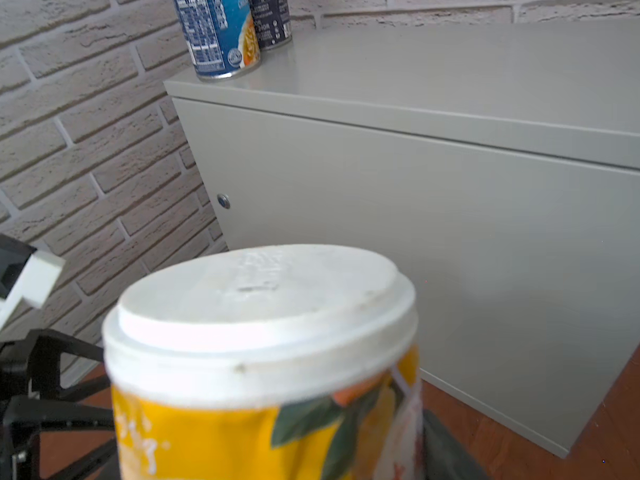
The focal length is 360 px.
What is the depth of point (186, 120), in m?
0.505
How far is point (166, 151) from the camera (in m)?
0.675
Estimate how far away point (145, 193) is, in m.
0.668
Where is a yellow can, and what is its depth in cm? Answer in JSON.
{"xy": [262, 352], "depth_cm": 5.1}
